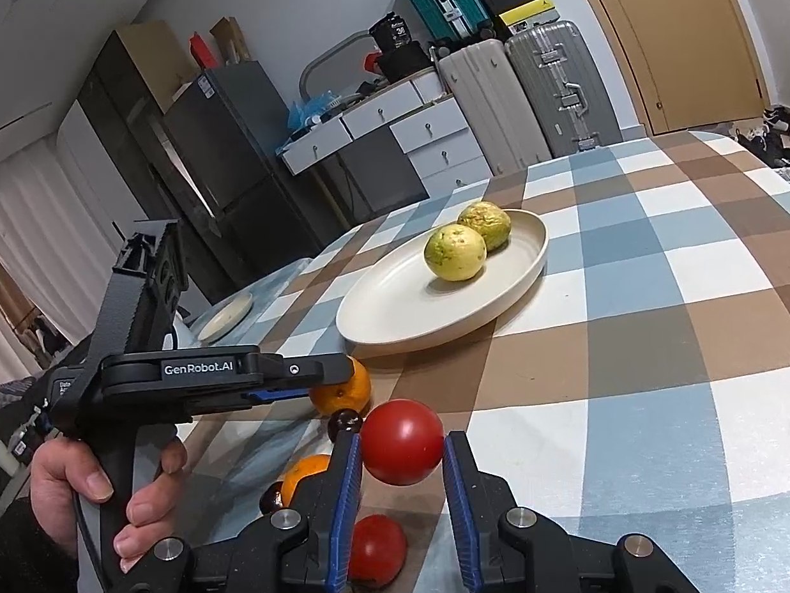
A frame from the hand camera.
Query: I'm about to grab the smooth yellow-green fruit seen at [454, 251]. How wide is it in m? Tell me briefly.
Result: Roughly 0.049 meters.
Query: How far from the camera would you say the smooth yellow-green fruit seen at [454, 251] is in m? Tell me briefly.
Result: The camera is 0.307 meters from the smooth yellow-green fruit seen at [454, 251].
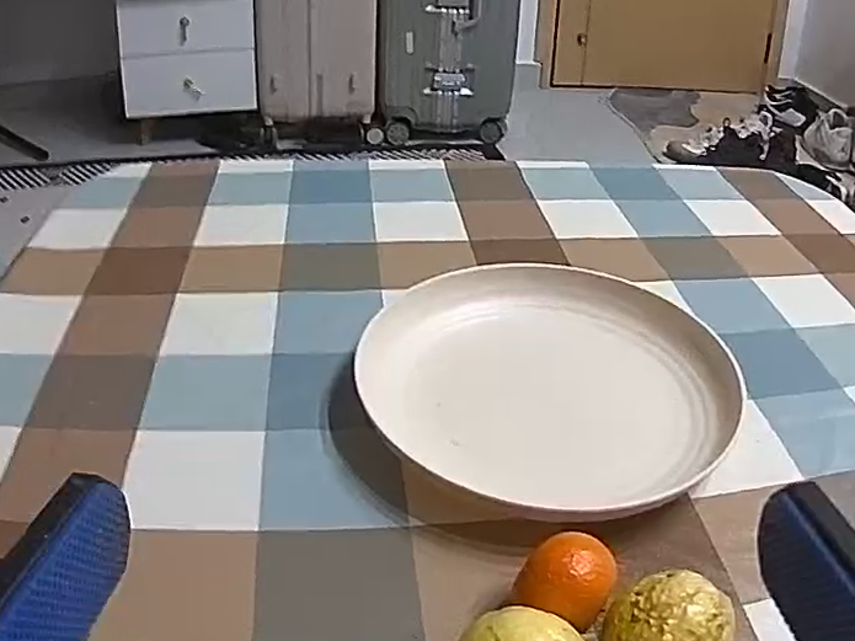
Query: I'm about to grab the cream plate seen at [560, 394]. How wide is it in m? Tell me briefly.
Result: Roughly 0.197 meters.
Query: How far from the camera would you say the cream plate seen at [560, 394] is in m? Tell me briefly.
Result: The camera is 0.394 meters from the cream plate seen at [560, 394].
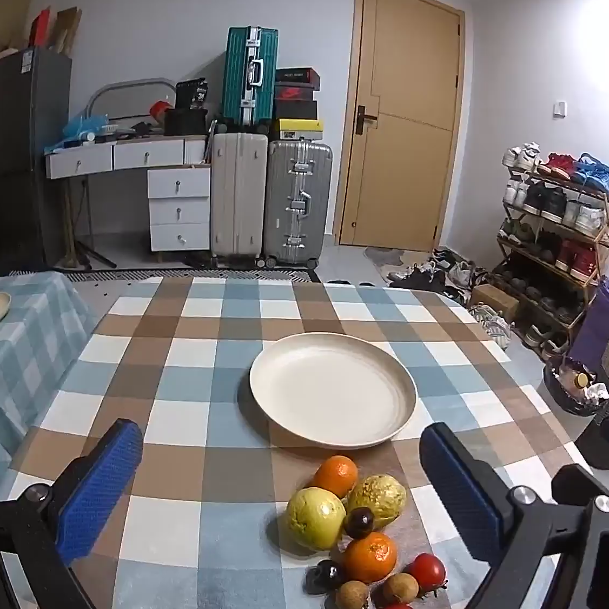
Query: How far from the camera would you say the small brown fruit seen at [401, 588] is in m? Tell me briefly.
Result: The camera is 0.175 meters from the small brown fruit seen at [401, 588].
